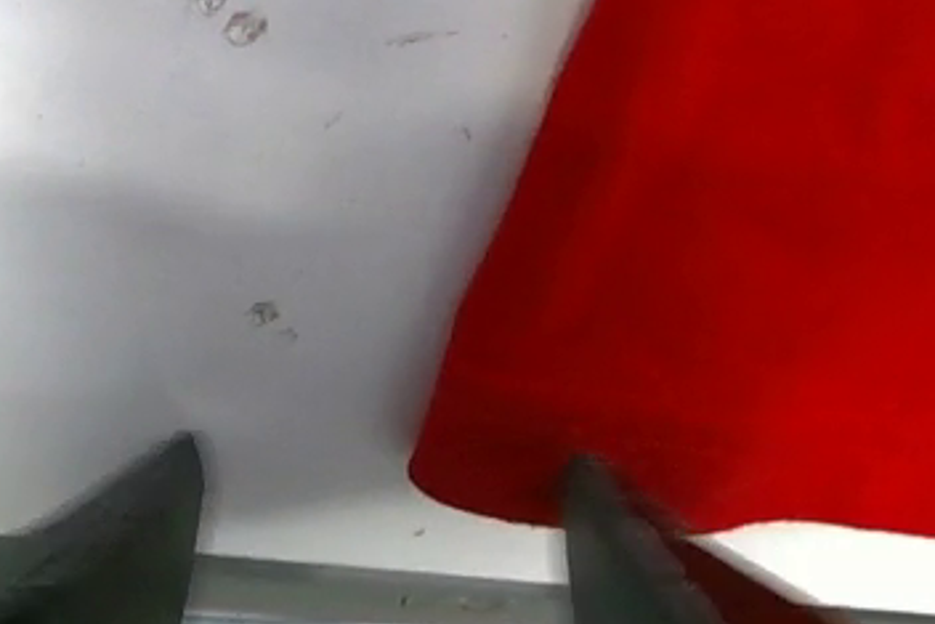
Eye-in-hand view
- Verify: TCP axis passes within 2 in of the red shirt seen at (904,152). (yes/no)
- no
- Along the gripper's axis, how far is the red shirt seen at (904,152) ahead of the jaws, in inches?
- 1.3 in
